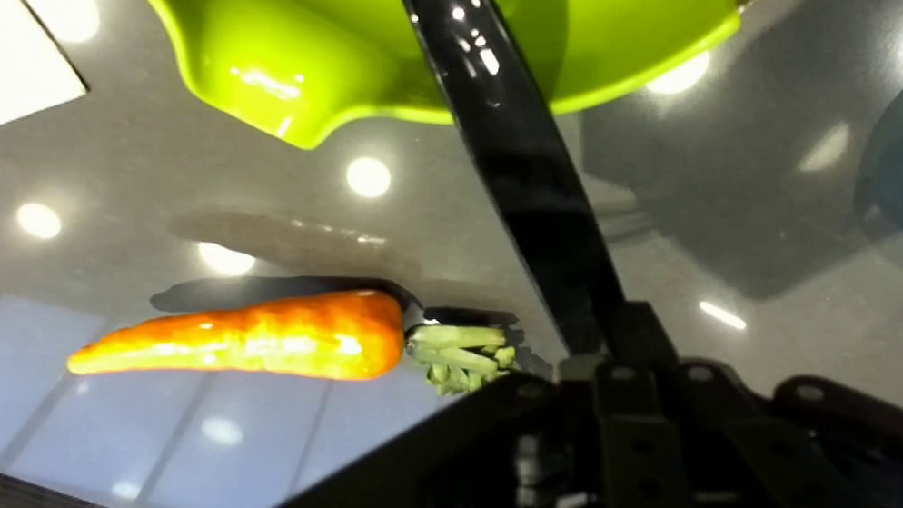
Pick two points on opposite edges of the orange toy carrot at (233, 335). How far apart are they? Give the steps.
Real size ≈ 12.4 cm
Edge pixels: (105, 335), (402, 335)
Size in pixels = 402 - 105 = 297 px
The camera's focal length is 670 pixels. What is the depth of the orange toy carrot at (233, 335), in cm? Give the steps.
Depth = focal length * real size / size in pixels = 670 * 12.4 / 297 = 28.0 cm
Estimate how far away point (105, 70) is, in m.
0.256
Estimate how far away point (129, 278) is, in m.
0.326
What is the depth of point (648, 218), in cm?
28.1
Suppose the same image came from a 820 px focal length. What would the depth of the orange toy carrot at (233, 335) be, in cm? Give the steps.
Depth = focal length * real size / size in pixels = 820 * 12.4 / 297 = 34.2 cm
